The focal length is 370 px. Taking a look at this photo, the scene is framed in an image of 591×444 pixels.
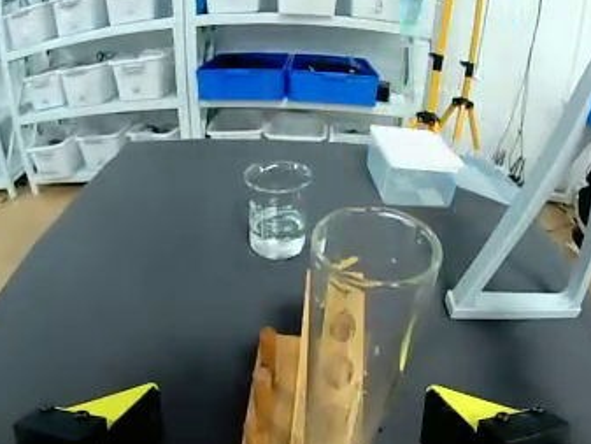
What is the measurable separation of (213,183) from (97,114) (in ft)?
6.540

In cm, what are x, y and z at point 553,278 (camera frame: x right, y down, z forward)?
(30.8, 5.9, 36.1)

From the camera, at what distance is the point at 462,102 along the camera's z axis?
1.726 m

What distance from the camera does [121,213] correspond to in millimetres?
441

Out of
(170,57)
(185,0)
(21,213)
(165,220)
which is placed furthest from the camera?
(21,213)

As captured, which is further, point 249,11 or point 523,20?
point 523,20

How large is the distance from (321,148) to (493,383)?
467mm

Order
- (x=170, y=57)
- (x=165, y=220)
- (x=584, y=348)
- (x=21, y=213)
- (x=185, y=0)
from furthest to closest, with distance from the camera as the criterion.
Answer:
(x=21, y=213) > (x=170, y=57) > (x=185, y=0) > (x=165, y=220) > (x=584, y=348)

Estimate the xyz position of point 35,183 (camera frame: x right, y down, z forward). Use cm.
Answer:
(-171.2, -30.3, 201.1)

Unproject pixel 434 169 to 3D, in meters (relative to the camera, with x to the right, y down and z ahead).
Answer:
(0.174, -0.069, 0.443)

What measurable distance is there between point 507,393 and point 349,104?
1.600 metres

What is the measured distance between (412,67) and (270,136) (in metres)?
0.945

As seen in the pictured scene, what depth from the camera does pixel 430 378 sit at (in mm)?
259

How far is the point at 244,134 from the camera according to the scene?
74.35 inches

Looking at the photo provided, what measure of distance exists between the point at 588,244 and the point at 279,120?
188.7 centimetres

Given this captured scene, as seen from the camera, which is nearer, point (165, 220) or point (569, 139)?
point (569, 139)

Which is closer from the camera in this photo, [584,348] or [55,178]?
[584,348]

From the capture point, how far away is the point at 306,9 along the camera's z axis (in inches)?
56.76

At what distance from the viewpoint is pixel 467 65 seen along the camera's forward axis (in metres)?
1.617

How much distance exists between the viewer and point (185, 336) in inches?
11.33

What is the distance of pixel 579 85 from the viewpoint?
0.197 m

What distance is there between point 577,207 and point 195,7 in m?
1.894

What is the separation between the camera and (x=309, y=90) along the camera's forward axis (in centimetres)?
164.5
